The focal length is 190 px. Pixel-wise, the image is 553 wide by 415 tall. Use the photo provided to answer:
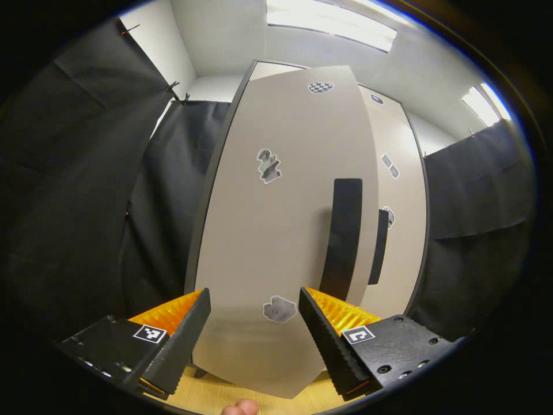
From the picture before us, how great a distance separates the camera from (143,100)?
55.2 cm

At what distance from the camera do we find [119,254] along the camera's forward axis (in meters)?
0.561

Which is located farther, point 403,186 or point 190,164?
point 190,164

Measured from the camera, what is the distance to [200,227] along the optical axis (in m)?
0.255

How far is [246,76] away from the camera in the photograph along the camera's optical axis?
1.170ft

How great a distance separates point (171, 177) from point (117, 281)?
0.625 metres

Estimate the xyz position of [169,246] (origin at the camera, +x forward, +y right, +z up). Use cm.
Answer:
(69.6, -47.1, -19.5)

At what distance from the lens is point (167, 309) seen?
89 millimetres

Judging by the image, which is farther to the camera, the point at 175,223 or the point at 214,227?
the point at 175,223

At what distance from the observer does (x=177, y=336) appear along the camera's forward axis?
0.204ft

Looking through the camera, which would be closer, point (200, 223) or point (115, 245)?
point (200, 223)

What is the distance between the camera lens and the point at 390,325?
2.58 inches

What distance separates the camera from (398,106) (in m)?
0.398

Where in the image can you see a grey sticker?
(279, 309)

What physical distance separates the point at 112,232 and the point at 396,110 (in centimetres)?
113.8

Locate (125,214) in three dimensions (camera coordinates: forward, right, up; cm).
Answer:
(62.0, -66.9, -3.1)

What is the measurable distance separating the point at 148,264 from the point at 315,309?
2.717ft

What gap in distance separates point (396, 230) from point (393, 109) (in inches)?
16.22
